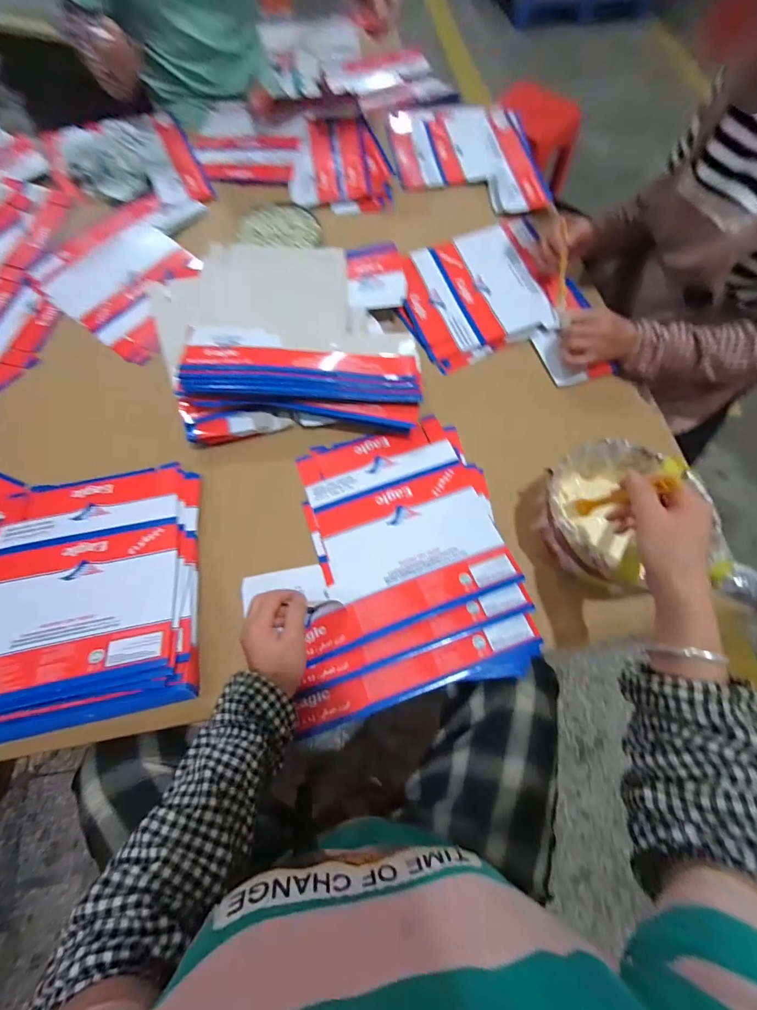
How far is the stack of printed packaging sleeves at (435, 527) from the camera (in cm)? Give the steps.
Opposite edges: (421, 422), (419, 695)
Real size ≈ 37.7 cm
Apparent size = √((421 - 419)² + (695 - 422)²) = 273 px
Focal length ≈ 390 px
Depth = focal length · real size / apparent size = 390 · 37.7 / 273 = 53.9 cm
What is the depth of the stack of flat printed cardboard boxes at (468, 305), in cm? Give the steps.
Opposite edges: (399, 313), (534, 267)
Real size ≈ 26.1 cm
Apparent size = √((534 - 399)² + (313 - 267)²) = 143 px
Depth = focal length · real size / apparent size = 390 · 26.1 / 143 = 71.2 cm
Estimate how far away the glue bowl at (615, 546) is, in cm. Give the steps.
Opposite edges: (544, 522), (720, 522)
Real size ≈ 22.7 cm
Apparent size = 720 - 544 = 176 px
Depth = focal length · real size / apparent size = 390 · 22.7 / 176 = 50.3 cm
